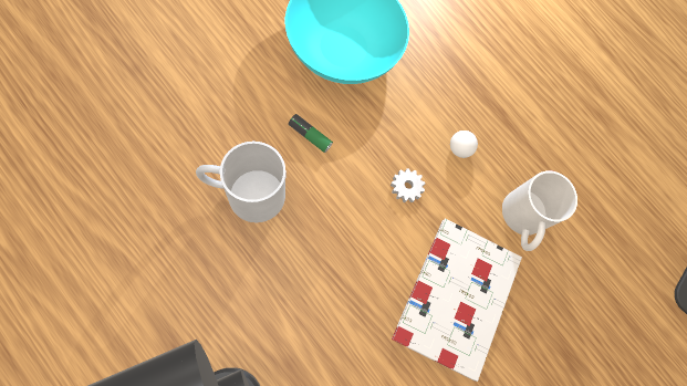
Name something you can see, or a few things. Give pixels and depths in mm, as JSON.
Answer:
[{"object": "battery", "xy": [310, 133], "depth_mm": 777}, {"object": "book", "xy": [458, 300], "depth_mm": 739}, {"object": "gear", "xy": [403, 189], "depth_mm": 776}, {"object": "ball", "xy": [464, 144], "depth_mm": 777}]

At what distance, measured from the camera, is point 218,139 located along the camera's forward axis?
78.0cm

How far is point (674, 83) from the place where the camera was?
2.962 ft

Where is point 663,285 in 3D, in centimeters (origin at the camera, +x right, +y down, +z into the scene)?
(50.4, 14.7, 79.2)

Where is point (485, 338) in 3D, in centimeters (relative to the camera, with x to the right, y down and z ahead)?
(19.9, 20.5, 72.8)

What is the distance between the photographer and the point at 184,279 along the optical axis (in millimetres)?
721

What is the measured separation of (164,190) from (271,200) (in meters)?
0.18

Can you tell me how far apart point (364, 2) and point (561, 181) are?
422 millimetres

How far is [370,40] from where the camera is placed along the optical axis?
0.85m

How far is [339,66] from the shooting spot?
0.83 metres

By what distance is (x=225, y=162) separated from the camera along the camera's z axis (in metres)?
0.66

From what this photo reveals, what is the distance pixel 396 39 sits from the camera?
0.82 m

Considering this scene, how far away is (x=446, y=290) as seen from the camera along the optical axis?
0.74 metres
